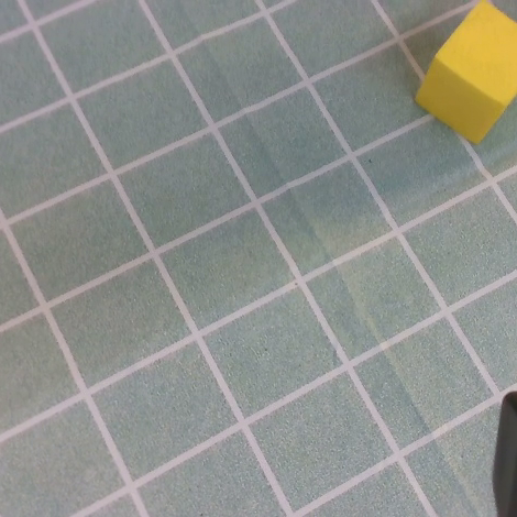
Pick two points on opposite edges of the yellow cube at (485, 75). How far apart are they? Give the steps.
Real span ≈ 3.5 cm
Edge pixels: (444, 43), (514, 97)
Apparent span = √((514 − 444)² + (97 − 43)²) = 88 px
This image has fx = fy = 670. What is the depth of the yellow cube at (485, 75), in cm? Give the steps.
Distance = focal length × real span ÷ apparent span = 670 × 3.5 ÷ 88 = 26.6 cm
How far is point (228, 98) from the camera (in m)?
0.299
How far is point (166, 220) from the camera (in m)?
0.283
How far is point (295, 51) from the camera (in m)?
0.306
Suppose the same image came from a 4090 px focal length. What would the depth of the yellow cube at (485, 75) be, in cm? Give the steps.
Distance = focal length × real span ÷ apparent span = 4090 × 3.5 ÷ 88 = 162.7 cm
